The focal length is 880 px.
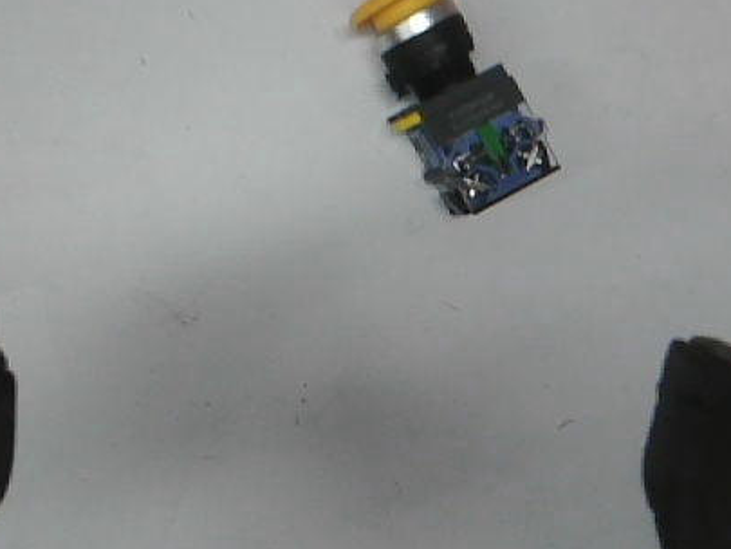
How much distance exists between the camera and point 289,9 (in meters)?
0.293

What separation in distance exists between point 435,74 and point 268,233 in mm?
76

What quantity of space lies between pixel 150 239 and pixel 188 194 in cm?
1.9

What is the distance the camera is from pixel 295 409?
0.961 ft

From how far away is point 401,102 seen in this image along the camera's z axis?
0.298 metres

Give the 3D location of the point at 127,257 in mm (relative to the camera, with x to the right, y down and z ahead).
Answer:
(-77, -6, 286)

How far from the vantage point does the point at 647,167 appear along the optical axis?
0.309 m

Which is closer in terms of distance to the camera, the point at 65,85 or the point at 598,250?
the point at 65,85

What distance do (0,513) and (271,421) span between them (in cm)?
8.6

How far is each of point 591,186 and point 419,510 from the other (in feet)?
0.402

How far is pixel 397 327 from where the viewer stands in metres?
0.298

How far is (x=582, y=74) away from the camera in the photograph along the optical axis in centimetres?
30.6

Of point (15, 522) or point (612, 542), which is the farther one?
point (612, 542)

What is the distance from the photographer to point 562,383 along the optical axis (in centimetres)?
30.4

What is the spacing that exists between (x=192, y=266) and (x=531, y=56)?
137mm

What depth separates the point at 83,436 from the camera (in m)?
0.284

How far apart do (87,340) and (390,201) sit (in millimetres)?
108

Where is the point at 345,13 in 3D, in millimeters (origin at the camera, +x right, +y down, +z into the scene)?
(-7, -89, 296)

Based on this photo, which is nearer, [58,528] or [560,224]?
[58,528]

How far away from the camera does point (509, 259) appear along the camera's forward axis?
0.303m

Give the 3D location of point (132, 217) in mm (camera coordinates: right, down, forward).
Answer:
(-76, -18, 286)
